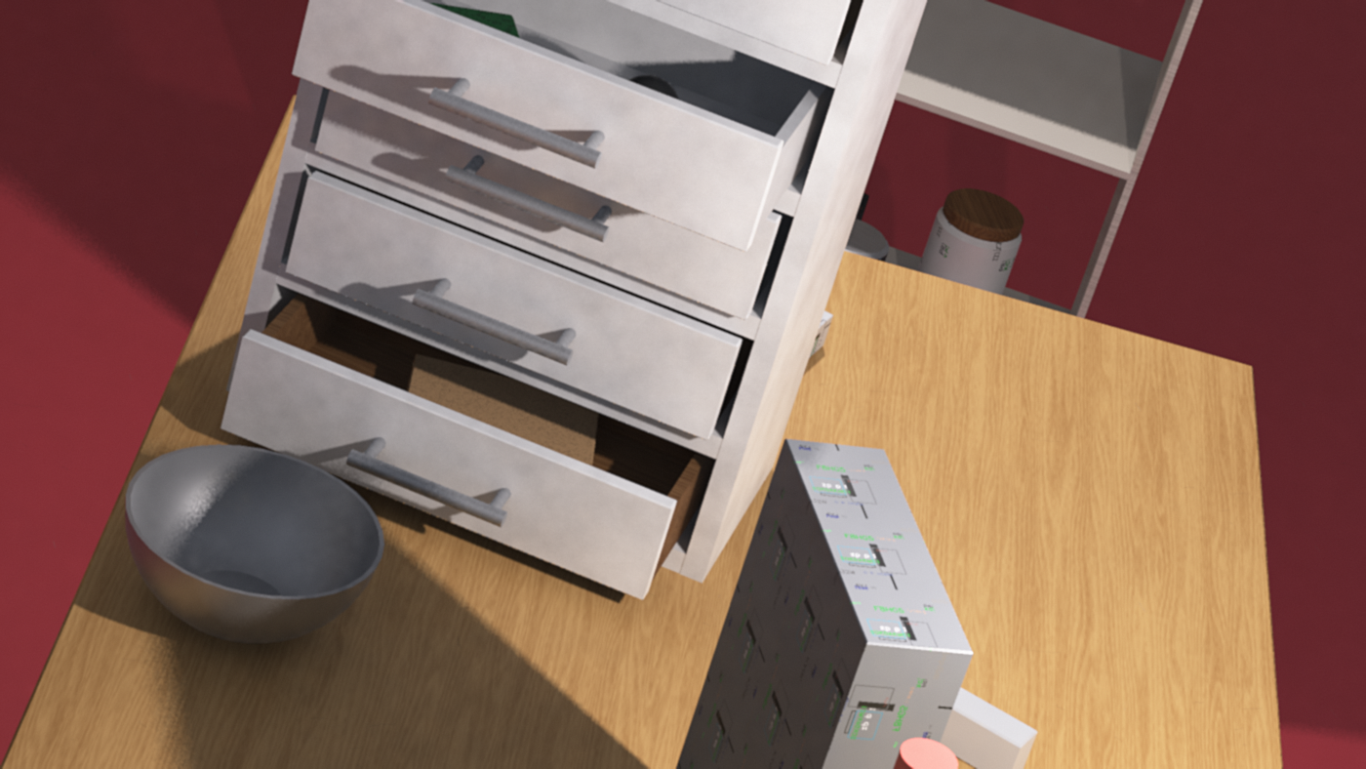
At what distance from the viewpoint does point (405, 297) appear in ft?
8.09

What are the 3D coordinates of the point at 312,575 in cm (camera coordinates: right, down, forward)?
(-23.6, 12.1, 237.0)

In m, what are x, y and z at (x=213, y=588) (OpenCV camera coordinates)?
(-0.283, 0.123, 2.244)

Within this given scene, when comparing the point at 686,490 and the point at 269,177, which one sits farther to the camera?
the point at 269,177

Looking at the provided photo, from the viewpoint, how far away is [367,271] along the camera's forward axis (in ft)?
8.09

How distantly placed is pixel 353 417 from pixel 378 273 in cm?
9.8

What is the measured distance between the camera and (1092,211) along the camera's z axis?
459.8cm

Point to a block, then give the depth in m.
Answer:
(986, 735), 2.394 m

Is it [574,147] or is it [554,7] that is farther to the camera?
[554,7]

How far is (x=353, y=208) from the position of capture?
2448 mm

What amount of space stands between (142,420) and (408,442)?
1.26 metres

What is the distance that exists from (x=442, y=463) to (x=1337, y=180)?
265.0 cm

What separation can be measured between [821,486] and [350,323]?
64.9 centimetres

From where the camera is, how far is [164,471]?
2349mm

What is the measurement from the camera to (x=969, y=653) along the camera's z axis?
1.97 m

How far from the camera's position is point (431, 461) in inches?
96.10

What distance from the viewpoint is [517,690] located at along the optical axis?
2.35 m

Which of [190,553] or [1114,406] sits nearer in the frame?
[190,553]
